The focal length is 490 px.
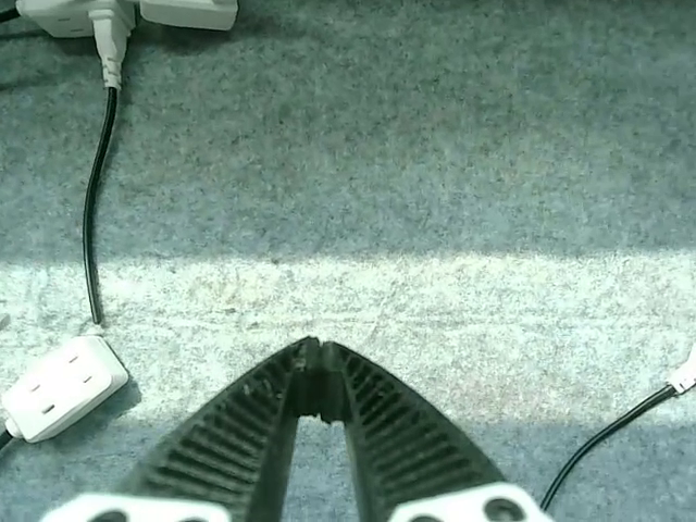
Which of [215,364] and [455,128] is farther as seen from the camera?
[455,128]

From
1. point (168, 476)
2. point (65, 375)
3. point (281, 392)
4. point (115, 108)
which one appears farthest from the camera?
point (115, 108)

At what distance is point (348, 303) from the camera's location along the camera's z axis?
0.261m

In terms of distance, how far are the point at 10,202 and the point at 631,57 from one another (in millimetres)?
361

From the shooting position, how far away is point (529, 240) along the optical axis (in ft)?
0.886

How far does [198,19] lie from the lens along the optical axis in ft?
0.884

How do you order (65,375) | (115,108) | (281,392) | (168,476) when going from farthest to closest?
(115,108), (65,375), (281,392), (168,476)

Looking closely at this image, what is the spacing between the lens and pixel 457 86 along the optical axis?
0.933 ft

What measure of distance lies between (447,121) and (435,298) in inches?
4.02

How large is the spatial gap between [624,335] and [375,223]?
0.146 m

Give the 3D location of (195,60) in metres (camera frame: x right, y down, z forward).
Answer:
(-0.095, -0.115, 0.282)

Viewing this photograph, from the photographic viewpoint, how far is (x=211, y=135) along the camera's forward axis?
0.900 ft

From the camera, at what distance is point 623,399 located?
258mm

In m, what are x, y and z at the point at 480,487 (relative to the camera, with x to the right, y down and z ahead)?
(0.020, 0.037, 0.081)

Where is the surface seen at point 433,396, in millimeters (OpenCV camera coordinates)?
(38, 70, 254)

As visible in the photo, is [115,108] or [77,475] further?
[115,108]

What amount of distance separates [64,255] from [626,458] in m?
0.312

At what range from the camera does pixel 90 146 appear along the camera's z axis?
0.888 feet

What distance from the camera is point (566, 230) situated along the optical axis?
0.891ft

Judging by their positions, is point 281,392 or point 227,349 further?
point 227,349

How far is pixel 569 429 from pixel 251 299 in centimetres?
17.8

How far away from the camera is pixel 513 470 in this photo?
0.250 meters

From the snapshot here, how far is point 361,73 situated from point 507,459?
225 millimetres
